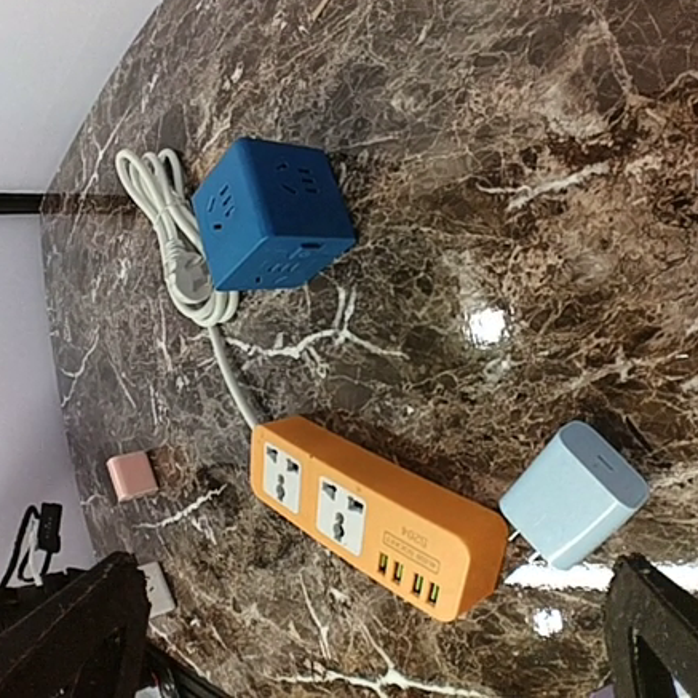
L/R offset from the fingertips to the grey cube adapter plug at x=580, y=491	7.2 centimetres to the right
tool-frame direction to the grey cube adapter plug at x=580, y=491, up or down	down
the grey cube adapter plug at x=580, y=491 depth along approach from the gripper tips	7.4 centimetres
